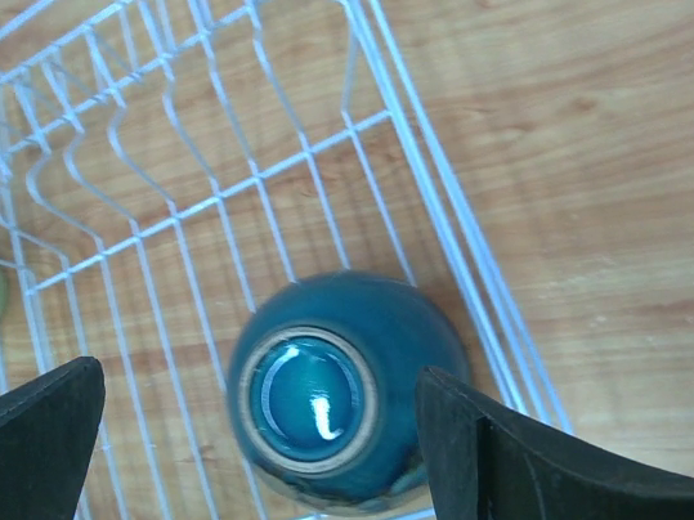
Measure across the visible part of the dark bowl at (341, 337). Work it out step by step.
Actual span ≈ 10.7 cm
Opposite edges: (295, 498), (386, 278)
Span in pixels = sqrt((386 - 295)^2 + (498 - 278)^2) = 238 px
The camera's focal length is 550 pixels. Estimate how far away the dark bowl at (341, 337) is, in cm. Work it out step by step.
Distance from the camera = focal length * actual span / span in pixels = 550 * 10.7 / 238 = 24.7 cm
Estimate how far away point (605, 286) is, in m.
0.27
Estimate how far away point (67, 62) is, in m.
0.43
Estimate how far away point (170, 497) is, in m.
0.35
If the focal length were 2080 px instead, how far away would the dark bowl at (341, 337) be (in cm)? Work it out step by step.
Distance from the camera = focal length * actual span / span in pixels = 2080 * 10.7 / 238 = 93.5 cm
